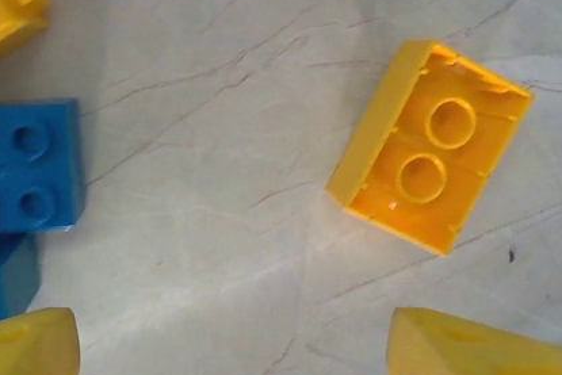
To push the yellow brick at (443, 117) out of the shot without it ever being centred, should the camera turn right or left?

Left.

If this photo were flipped vertically, which side would the yellow brick at (443, 117) be on, right or left?

Right.

